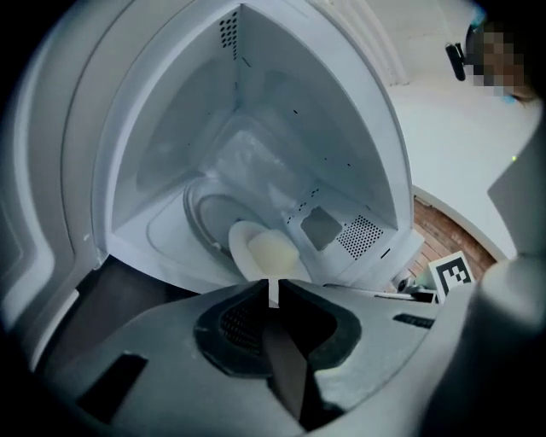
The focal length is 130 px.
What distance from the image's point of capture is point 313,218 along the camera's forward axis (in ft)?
1.017

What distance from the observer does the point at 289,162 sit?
324 mm

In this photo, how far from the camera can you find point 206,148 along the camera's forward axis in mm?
248

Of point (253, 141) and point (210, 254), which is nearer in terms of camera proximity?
point (210, 254)

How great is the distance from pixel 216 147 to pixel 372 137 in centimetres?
30.5

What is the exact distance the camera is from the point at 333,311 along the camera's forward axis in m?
0.054

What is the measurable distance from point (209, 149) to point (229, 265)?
0.262m

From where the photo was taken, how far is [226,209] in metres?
0.228

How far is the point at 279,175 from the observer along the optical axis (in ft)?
1.119

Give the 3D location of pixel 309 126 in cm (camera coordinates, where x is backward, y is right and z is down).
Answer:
(-15.6, 4.9, -12.5)

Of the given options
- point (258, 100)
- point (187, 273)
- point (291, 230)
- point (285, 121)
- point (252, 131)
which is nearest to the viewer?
point (187, 273)

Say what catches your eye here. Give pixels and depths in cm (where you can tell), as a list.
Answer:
- white plate (243, 247): 15.8 cm
- glass turntable (200, 213)

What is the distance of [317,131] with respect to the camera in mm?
149

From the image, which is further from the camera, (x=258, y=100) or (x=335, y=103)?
(x=258, y=100)

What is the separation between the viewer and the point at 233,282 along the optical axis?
127mm

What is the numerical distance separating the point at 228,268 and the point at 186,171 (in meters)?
0.201

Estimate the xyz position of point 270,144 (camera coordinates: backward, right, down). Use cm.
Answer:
(-29.4, -0.8, -17.7)

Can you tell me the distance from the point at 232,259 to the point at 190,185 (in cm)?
15.1
